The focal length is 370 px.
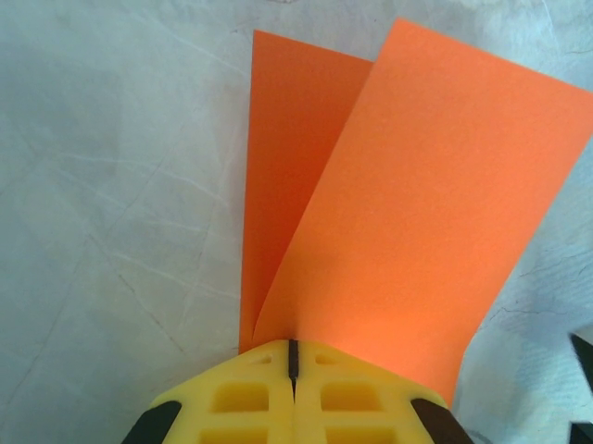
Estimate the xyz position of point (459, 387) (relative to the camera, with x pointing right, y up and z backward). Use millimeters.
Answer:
(72, -71, -155)

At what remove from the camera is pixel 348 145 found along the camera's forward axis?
8.9 centimetres

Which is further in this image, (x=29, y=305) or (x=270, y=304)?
(x=270, y=304)

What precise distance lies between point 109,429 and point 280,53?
0.274 feet

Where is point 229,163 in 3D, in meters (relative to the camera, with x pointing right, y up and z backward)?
(-0.013, 0.012, -0.074)

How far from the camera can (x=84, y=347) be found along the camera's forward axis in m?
0.07

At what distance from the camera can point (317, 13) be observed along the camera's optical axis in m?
0.08

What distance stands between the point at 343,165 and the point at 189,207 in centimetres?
3.9

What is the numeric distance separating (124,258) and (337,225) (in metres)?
0.05

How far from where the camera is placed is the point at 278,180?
0.08m

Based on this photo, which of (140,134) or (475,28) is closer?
(140,134)

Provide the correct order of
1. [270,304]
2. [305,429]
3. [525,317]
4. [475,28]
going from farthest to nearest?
[525,317] > [475,28] > [270,304] > [305,429]

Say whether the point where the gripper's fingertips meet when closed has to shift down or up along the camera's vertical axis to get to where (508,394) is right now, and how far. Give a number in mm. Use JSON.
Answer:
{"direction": "down", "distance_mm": 56}

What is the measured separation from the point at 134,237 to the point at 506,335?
177mm

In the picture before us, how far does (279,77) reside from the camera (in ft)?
0.25

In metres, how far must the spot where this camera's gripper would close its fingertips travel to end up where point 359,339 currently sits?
0.03

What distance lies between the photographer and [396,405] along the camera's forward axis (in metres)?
0.06

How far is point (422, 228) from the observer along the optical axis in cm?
11.0

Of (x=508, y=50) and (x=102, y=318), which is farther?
(x=508, y=50)

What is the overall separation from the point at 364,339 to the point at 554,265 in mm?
142

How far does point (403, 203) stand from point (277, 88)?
4.9cm

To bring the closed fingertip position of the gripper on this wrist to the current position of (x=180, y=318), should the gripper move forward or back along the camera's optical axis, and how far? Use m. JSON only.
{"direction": "back", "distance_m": 0.018}

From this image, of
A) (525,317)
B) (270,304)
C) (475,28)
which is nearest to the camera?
(270,304)

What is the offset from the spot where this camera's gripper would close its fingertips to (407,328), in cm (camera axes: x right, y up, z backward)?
(3.8, 0.0, -2.8)

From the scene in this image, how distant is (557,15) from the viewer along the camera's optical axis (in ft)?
0.45

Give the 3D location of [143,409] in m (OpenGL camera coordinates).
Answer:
(-0.031, -0.039, -0.075)

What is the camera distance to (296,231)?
87mm
